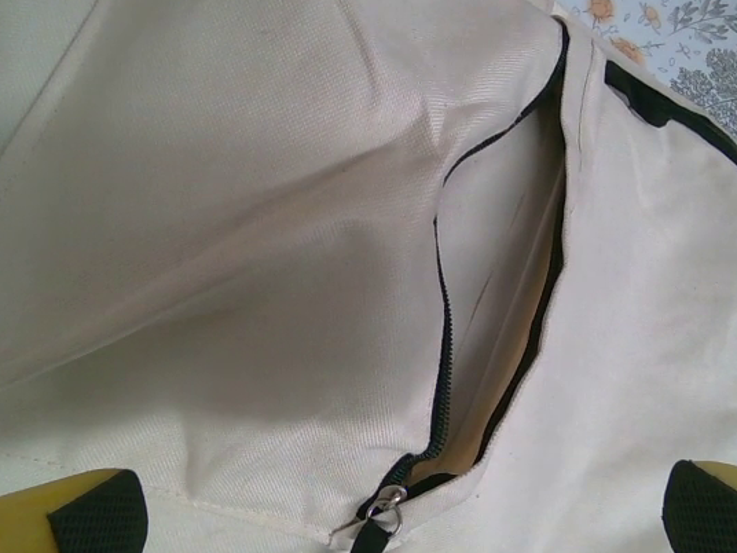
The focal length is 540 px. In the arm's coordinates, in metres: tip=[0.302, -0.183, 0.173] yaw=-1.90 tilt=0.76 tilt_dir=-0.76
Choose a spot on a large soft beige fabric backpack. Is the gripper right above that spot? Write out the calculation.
Large soft beige fabric backpack: at (329, 245)
Spot straight below the gripper: (308, 458)
Gap right in the image ≈ 0.003 m
Gap up in the image ≈ 0.066 m
Image right, in the arm's axes = (cos(yaw), sin(yaw)) = (cos(-1.90), sin(-1.90)) = (-0.323, -0.946)
Image up, in the arm's axes = (-sin(yaw), cos(yaw)) = (0.946, -0.323)
Move = gap right * image right + gap up * image up = 0.003 * (-0.323, -0.946) + 0.066 * (0.946, -0.323) = (0.061, -0.024) m
Target = tip + move = (0.302, -0.183) + (0.061, -0.024) = (0.363, -0.207) m
Distance to move = sqrt(0.061^2 + (-0.024)^2) = 0.066 m
Lined up (within 0.02 m)? 0.066 >= 0.02, so no
